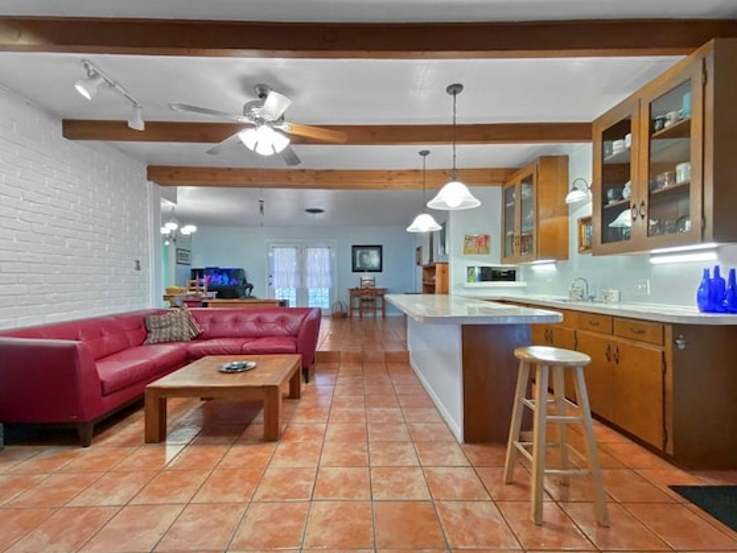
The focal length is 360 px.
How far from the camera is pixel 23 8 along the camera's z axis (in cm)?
189

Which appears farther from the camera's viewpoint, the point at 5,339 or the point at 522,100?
the point at 522,100

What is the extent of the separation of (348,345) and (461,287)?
1.80 metres

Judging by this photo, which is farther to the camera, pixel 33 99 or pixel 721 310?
pixel 33 99

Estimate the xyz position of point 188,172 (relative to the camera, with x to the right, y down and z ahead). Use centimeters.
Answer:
(-231, -133, 459)

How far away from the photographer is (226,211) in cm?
744

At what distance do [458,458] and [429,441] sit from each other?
0.85 feet

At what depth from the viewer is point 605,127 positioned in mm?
2851

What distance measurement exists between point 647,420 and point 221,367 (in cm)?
280

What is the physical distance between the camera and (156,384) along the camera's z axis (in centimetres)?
227

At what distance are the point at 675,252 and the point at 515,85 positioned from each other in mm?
1618

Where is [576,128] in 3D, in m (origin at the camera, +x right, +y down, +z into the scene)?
(1.88, -1.33, 3.36)

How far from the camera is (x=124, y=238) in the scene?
4.06 meters

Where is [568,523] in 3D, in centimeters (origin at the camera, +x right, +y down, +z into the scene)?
(86, 106, 154)

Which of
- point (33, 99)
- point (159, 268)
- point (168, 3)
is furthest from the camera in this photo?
point (159, 268)

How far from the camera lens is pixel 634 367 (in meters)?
2.26

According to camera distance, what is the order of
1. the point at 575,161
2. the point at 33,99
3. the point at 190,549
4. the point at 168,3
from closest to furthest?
the point at 190,549, the point at 168,3, the point at 33,99, the point at 575,161

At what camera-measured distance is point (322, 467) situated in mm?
1972

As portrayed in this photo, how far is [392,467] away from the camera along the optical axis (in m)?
1.97

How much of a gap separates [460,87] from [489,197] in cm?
288

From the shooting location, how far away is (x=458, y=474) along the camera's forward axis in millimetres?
1912

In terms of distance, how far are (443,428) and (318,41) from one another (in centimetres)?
253
